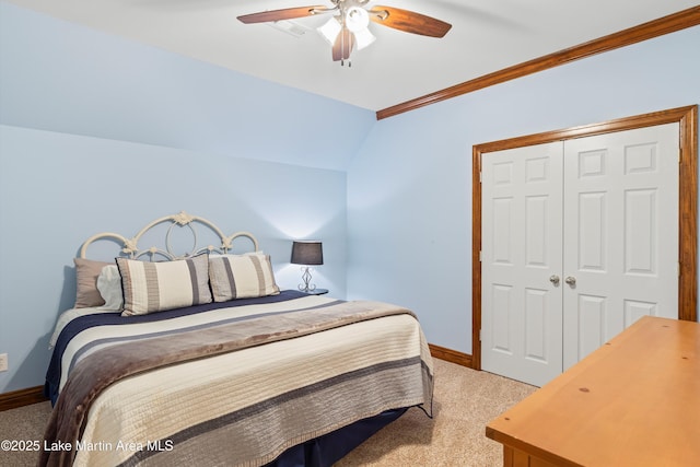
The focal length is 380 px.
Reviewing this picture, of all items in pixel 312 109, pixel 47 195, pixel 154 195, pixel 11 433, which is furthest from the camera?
pixel 312 109

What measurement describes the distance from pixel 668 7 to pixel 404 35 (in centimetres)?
158

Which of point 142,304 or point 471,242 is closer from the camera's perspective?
point 142,304

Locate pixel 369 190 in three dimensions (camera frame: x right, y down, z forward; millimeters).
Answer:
(229, -511, 4488)

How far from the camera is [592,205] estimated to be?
2742mm

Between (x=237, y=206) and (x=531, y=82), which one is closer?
(x=531, y=82)

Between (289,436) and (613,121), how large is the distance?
9.43 ft

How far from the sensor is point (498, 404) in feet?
8.93

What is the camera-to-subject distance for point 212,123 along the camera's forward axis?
3443 millimetres

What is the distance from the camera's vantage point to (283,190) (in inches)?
166

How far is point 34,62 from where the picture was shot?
2477mm

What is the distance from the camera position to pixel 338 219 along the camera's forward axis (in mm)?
4734

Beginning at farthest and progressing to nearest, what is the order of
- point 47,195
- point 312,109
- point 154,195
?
point 312,109, point 154,195, point 47,195

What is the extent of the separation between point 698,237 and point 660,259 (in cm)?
23

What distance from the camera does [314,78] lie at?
10.7 ft

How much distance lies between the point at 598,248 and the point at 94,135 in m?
3.94

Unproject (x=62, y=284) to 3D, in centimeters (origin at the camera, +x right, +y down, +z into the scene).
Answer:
(-216, 39, 283)

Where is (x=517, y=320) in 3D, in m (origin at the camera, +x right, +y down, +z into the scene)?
(1.41, 0.74, 3.15)

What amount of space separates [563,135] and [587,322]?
141 centimetres

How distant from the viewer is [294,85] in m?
3.46

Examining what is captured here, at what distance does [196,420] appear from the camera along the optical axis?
4.76 ft

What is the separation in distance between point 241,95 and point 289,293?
1.82 metres

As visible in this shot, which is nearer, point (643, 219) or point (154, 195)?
point (643, 219)
